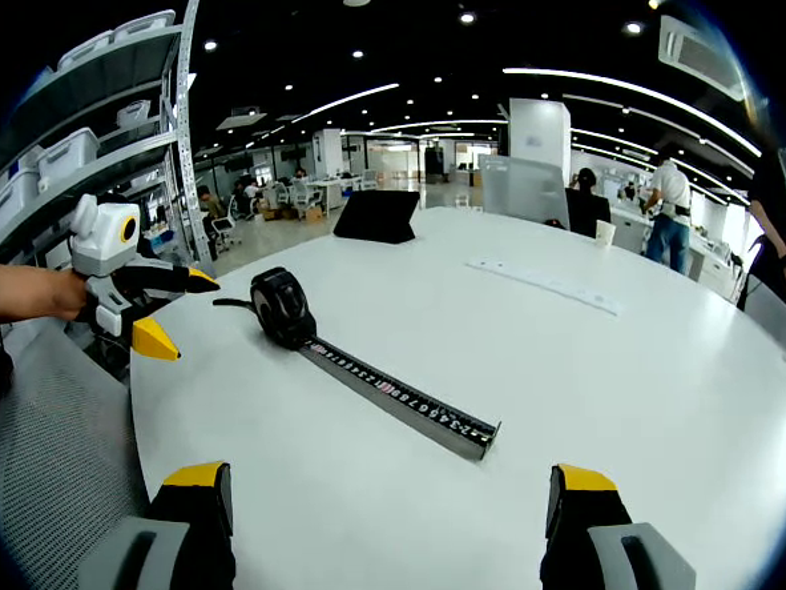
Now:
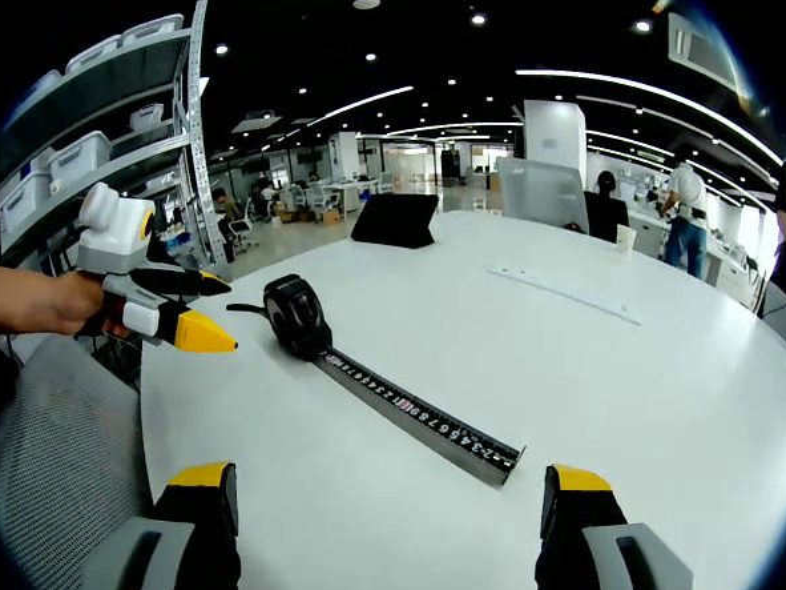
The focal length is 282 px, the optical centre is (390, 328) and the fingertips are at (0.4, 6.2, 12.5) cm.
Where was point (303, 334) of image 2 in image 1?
[289, 325]
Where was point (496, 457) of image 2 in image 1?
[474, 433]
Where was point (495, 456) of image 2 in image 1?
[473, 432]
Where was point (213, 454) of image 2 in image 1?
[204, 447]
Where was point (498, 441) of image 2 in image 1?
[475, 418]
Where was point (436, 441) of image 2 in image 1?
[416, 419]
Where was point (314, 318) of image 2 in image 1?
[299, 309]
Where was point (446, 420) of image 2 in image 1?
[425, 400]
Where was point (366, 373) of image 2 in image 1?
[349, 359]
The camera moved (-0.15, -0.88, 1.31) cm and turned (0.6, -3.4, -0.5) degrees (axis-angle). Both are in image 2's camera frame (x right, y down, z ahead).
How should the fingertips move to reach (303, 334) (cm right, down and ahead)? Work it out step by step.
Match in image 1: (289, 325)
Lens distortion: small
Without the rotation = (289, 325) rotated by (-0.6, 3.4, 0.5) degrees = (308, 327)
Parallax in y = 327 - 334 = -7 px, too small to triangulate
Estimated depth ≈ 29.1 cm
Right of the camera ≈ -9.3 cm
Down from the camera ≈ 0.7 cm
From the fingertips = (right, down, depth) - fingertips = (-9.3, 0.7, 29.1) - (0.4, 6.2, 12.5) = (-9.7, -5.5, 16.6) cm
If I closed now, would that point be between the fingertips? no
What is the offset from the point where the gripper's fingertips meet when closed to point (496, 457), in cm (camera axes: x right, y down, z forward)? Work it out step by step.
Match in image 1: (474, 433)
Lens distortion: too large to triangulate
Estimated depth ≈ 17.3 cm
Right of the camera ≈ 7.4 cm
Down from the camera ≈ 9.0 cm
From the fingertips = (right, down, depth) - fingertips = (7.4, 9.0, 17.3) - (0.4, 6.2, 12.5) = (7.0, 2.8, 4.8) cm
If I closed now, would that point be between the fingertips? no
